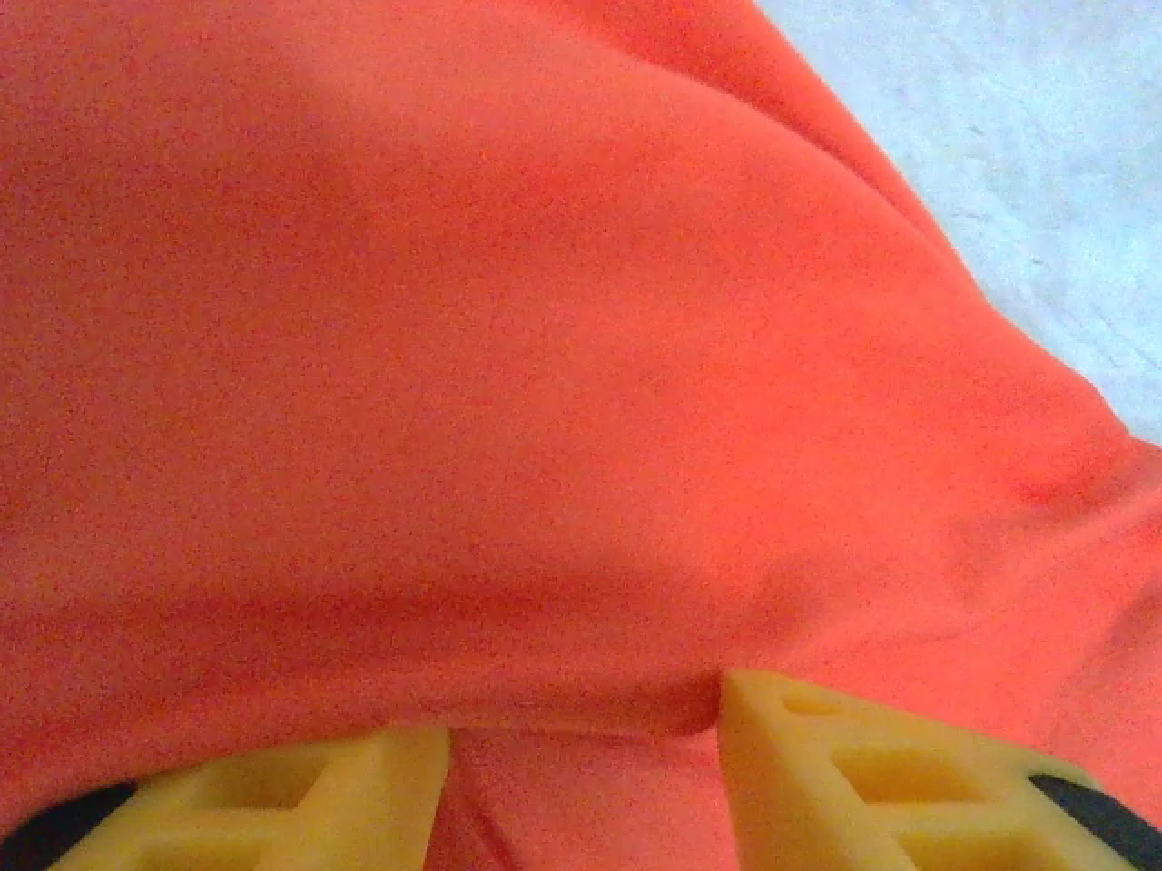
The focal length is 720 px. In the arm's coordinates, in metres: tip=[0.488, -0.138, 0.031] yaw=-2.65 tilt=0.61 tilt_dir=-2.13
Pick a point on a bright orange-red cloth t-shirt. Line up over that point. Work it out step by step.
Bright orange-red cloth t-shirt: at (547, 363)
Where the gripper would land: (570, 702)
Gap right in the image ≈ 0.004 m
Gap up in the image ≈ 0.043 m
Image right, in the arm's axes = (cos(yaw), sin(yaw)) = (cos(-2.65), sin(-2.65)) = (-0.882, -0.472)
Image up, in the arm's axes = (-sin(yaw), cos(yaw)) = (0.472, -0.882)
Move = gap right × image right + gap up × image up = 0.004 × (-0.882, -0.472) + 0.043 × (0.472, -0.882) = (0.017, -0.040) m
Target = tip + move = (0.488, -0.138) + (0.017, -0.040) = (0.505, -0.178) m
Distance to move = √(0.017² + (-0.040)²) = 0.043 m
Already lined up (within 0.02 m)? 0.043 ≥ 0.02, so no
